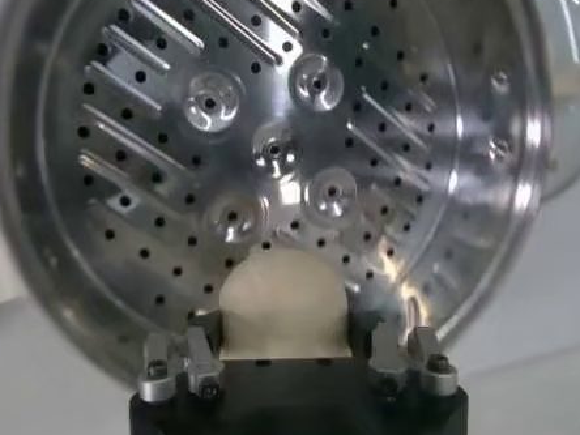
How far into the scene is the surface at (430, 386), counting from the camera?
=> 6.1 inches.
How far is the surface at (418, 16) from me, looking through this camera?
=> 11.8 inches.
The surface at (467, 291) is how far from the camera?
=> 10.8 inches.
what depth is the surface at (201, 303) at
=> 11.4 inches.
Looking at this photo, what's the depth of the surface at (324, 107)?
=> 11.5 inches.
